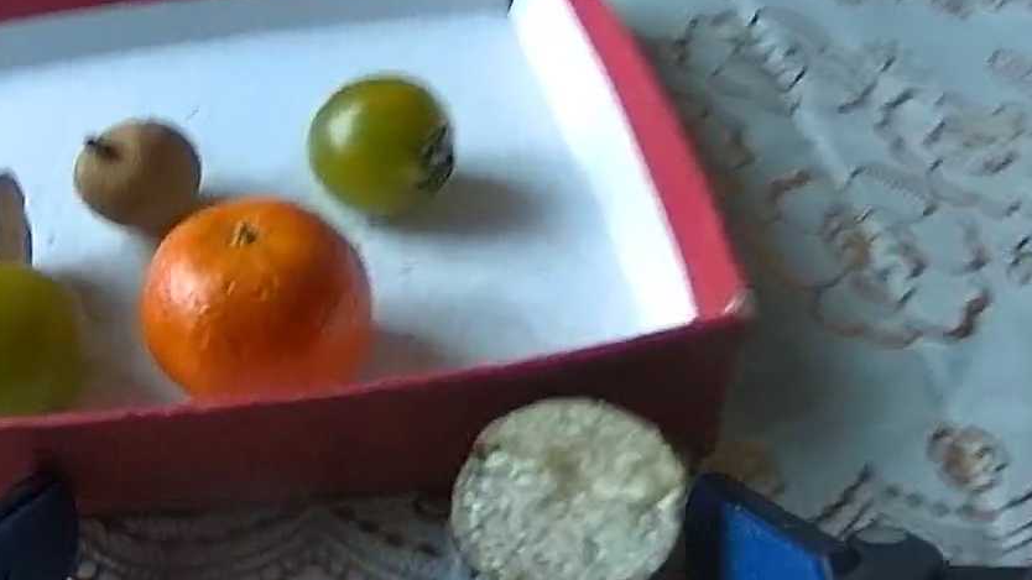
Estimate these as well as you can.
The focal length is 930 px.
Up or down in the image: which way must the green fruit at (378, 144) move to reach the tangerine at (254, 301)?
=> Down
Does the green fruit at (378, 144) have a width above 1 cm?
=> Yes
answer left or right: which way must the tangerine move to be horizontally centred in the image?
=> Right
